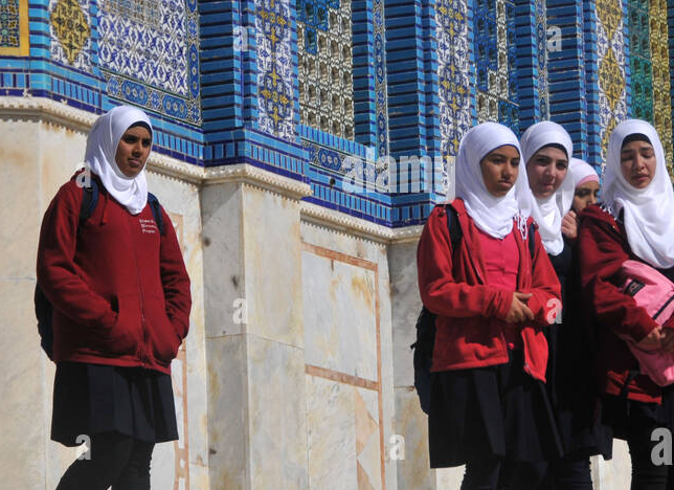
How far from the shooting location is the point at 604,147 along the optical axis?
2972 cm

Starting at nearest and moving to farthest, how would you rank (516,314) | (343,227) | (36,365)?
(516,314)
(36,365)
(343,227)

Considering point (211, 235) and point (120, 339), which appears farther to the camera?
point (211, 235)

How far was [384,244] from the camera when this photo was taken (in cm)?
2707

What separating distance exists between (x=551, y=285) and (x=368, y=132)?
11.1 meters

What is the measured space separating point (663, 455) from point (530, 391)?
0.58 metres

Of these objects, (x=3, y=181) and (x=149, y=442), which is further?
(x=3, y=181)

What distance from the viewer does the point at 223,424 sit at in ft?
79.1

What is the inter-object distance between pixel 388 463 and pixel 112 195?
9910 mm

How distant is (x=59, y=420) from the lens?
54.4 ft

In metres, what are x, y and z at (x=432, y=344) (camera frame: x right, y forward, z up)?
(0.30, 15.89, -0.32)

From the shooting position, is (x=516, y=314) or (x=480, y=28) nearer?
(x=516, y=314)

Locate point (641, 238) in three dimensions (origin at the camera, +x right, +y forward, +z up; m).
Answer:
(0.96, 15.87, 0.02)

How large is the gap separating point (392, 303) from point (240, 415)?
10.3 ft

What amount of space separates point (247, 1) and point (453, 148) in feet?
10.6

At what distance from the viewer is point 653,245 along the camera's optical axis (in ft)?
52.1

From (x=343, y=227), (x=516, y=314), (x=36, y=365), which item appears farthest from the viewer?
(x=343, y=227)

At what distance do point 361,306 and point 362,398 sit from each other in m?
0.57

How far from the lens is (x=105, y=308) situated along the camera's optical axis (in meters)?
16.5

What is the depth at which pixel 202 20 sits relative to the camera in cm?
2488

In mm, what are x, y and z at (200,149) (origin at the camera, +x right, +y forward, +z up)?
(-669, 24612, 469)

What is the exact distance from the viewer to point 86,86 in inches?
908

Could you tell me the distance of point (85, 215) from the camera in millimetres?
16734
